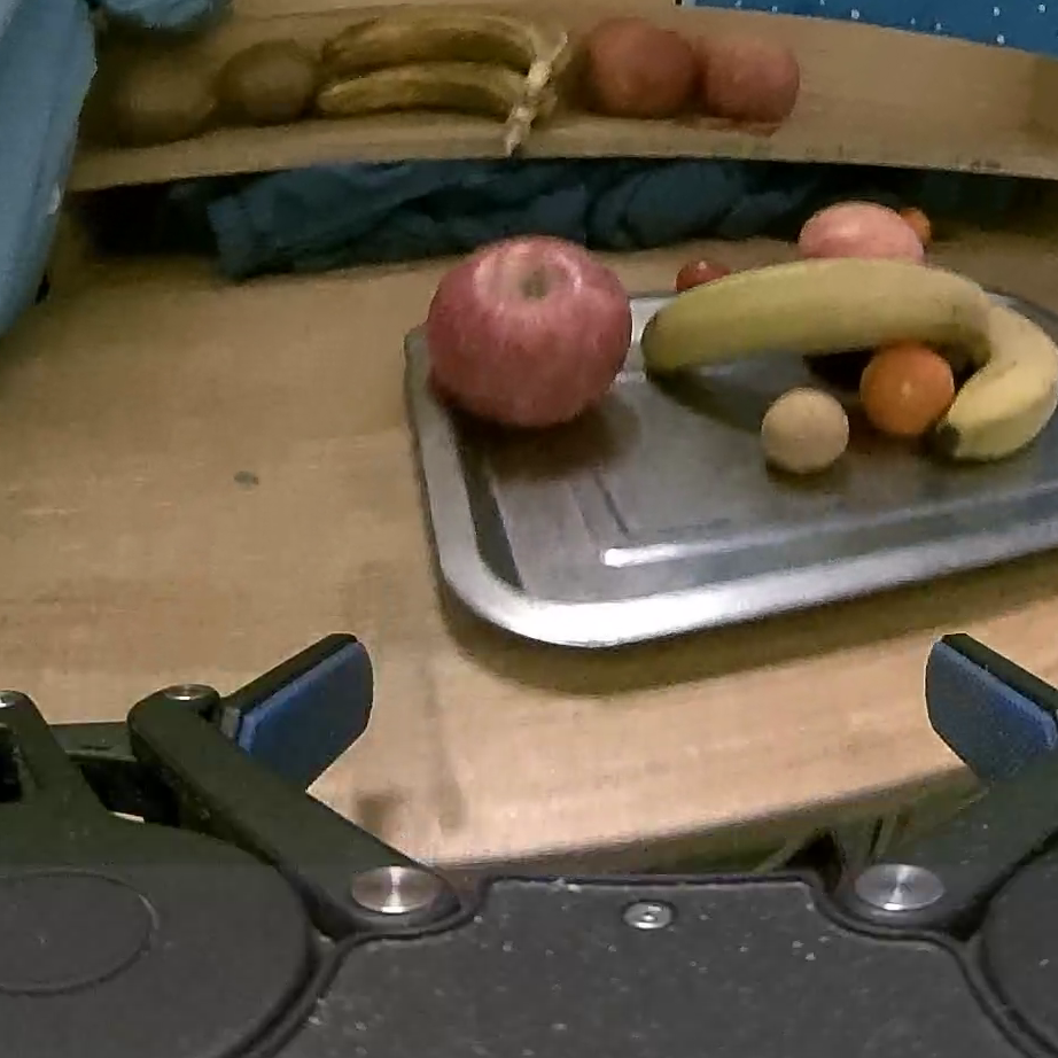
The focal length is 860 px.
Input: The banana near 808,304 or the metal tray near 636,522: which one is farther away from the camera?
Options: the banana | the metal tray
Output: the banana
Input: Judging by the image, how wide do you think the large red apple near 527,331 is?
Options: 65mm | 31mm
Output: 65mm
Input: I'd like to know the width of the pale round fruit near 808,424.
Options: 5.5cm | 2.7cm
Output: 2.7cm
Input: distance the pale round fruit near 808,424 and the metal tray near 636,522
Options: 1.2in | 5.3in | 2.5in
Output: 2.5in
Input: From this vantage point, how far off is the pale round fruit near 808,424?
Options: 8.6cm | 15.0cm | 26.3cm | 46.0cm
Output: 26.3cm
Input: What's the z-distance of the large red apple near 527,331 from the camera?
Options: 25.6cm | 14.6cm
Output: 25.6cm
